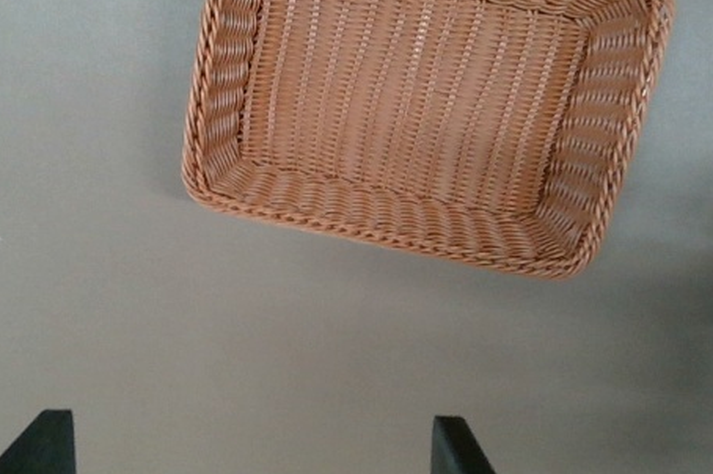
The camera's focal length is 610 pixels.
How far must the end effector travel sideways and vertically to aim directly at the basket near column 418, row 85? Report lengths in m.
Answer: 0.118 m to the right and 0.144 m up
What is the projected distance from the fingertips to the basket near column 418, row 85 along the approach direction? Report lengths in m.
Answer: about 0.372 m
